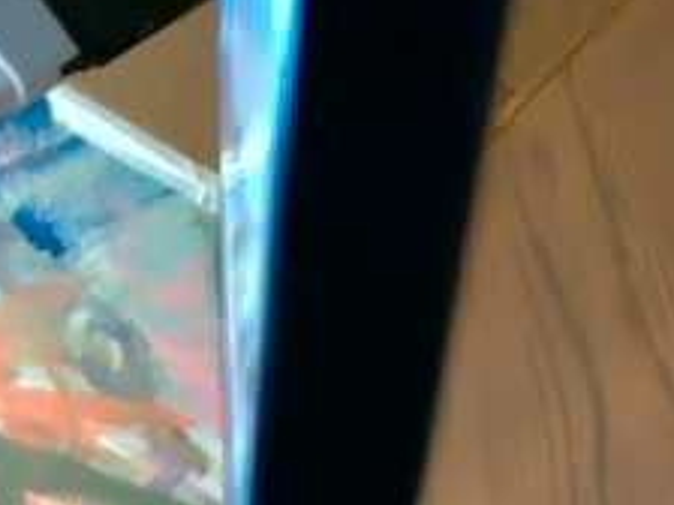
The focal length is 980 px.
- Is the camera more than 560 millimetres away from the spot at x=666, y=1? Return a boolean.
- true
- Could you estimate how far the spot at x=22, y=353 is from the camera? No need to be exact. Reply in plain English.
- The image puts the spot at x=22, y=353 at a depth of 1023 millimetres.
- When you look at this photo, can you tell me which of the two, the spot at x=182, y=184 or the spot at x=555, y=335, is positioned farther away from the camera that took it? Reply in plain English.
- Depth comparison of the spot at x=182, y=184 and the spot at x=555, y=335: the farther is the spot at x=182, y=184.
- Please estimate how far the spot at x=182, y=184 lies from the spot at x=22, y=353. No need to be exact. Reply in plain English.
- A straight line from the spot at x=182, y=184 to the spot at x=22, y=353 would be 285 millimetres long.
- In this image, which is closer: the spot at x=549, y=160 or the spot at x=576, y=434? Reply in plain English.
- From the camera's viewpoint, the closer of the spot at x=549, y=160 and the spot at x=576, y=434 is the spot at x=576, y=434.
